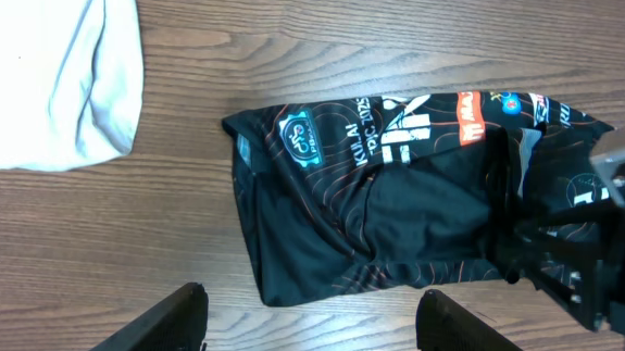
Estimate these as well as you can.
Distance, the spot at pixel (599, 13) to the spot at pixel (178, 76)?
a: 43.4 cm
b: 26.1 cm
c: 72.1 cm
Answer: a: 43.4 cm
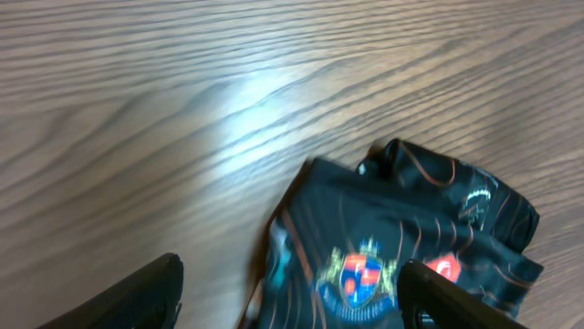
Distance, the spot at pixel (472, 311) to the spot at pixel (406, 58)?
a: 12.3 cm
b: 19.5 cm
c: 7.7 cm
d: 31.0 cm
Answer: b: 19.5 cm
